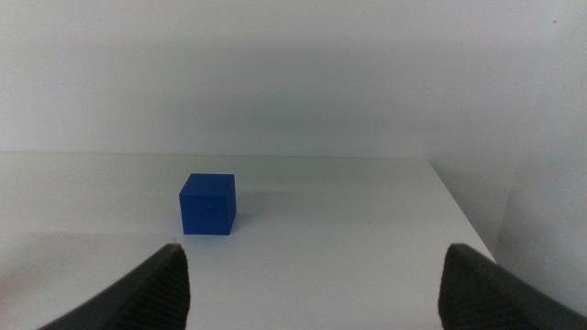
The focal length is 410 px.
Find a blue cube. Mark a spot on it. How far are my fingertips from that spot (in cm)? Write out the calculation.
Where the fingertips would meet: pixel (313, 278), depth ≈ 11.9 cm
Blue cube: pixel (206, 193), depth ≈ 43.6 cm
Ahead = object depth − fingertip depth = 43.6 − 11.9 = 31.7 cm
Right of the fingertips ≈ -9.2 cm
Down from the fingertips ≈ -0.4 cm
Straight-line distance = √(ahead² + right² + down²) = √(31.7² + (-9.2)² + (-0.4)²) = 33.0 cm
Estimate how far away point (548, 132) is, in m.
0.58
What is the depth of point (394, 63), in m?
0.59
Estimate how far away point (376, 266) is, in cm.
41.4
